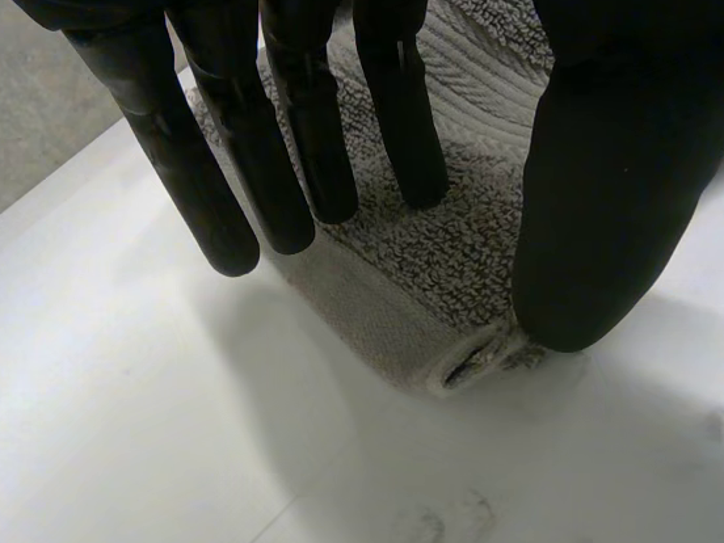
What is the distance between the camera and pixel (x=50, y=160) in metres? Format: JSON
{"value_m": 0.536}
Find the depth of pixel (x=26, y=179). Report lengths in metres. Format: JSON
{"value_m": 0.530}
Which is at a greater distance from the camera, pixel (x=32, y=203) or pixel (x=1, y=280)? Format: JSON
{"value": "pixel (x=32, y=203)"}
How far would I have to move to get from pixel (x=26, y=179) to pixel (x=32, y=203) in a straight line in metres? Format: JSON
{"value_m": 0.041}
For the log: distance between pixel (x=1, y=280) and pixel (x=50, y=255) in metres? Format: JSON
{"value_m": 0.047}
Pixel (x=50, y=255) closer than 1 metre to the lens? Format: JSON
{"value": true}
How much distance separates the camera from pixel (x=70, y=234) in metres? Format: JSON
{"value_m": 0.434}
